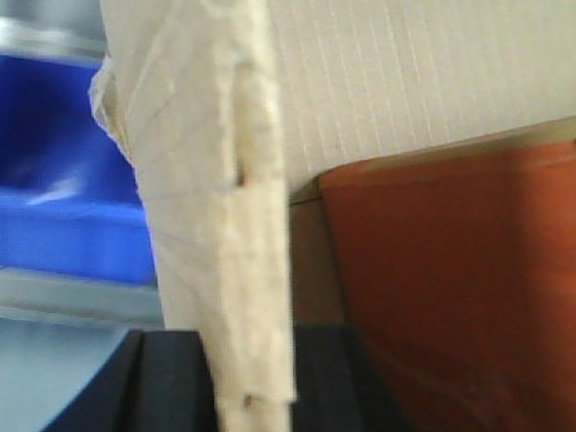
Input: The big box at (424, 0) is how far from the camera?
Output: The camera is separated from the big box at (424, 0) by 287 mm.
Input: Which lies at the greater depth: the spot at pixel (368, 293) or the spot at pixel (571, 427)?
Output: Given the spot at pixel (368, 293) and the spot at pixel (571, 427), the farther one from the lens is the spot at pixel (368, 293).
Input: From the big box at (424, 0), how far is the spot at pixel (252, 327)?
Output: The spot at pixel (252, 327) lies at a distance from the big box at (424, 0) of about 239 mm.
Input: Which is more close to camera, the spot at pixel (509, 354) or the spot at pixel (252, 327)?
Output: Looking at the spot at pixel (509, 354) and the spot at pixel (252, 327), the camera sits closer to the spot at pixel (252, 327).
